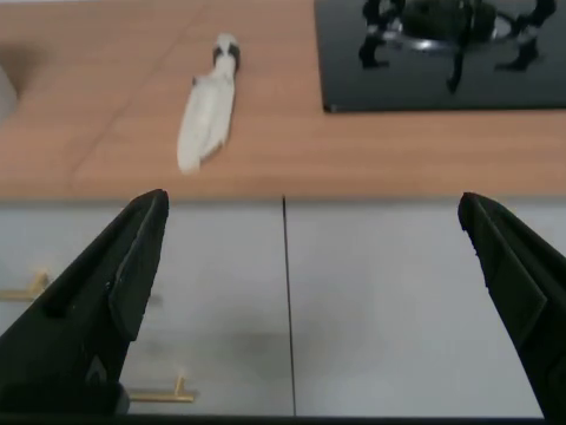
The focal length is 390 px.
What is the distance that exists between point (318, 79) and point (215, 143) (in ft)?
0.449

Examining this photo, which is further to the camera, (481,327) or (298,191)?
(481,327)

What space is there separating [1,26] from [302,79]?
0.442 m

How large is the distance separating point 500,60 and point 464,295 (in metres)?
0.246

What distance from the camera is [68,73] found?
0.402 metres

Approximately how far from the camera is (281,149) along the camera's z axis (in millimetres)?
302

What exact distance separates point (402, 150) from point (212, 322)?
29.7cm

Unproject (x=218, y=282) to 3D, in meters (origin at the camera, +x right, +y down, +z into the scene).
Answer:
(-0.066, 0.072, 0.397)

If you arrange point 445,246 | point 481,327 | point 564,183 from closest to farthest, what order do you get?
point 564,183, point 445,246, point 481,327

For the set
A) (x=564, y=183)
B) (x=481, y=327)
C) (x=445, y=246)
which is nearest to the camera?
(x=564, y=183)

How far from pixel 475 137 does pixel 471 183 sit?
0.054 m

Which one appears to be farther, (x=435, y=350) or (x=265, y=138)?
(x=435, y=350)

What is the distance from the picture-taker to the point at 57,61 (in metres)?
0.424

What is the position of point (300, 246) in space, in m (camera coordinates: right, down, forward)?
(0.015, 0.031, 0.351)

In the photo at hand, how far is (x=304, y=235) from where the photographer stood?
339mm

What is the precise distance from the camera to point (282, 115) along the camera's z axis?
33.3 cm

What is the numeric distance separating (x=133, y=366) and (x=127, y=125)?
375mm

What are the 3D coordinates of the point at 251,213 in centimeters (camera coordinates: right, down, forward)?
(-2.6, 0.1, 32.1)

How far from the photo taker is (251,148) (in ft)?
0.995

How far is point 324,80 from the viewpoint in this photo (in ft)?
1.205

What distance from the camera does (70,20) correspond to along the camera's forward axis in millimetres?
522

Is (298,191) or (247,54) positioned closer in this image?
(298,191)

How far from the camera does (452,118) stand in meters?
0.324
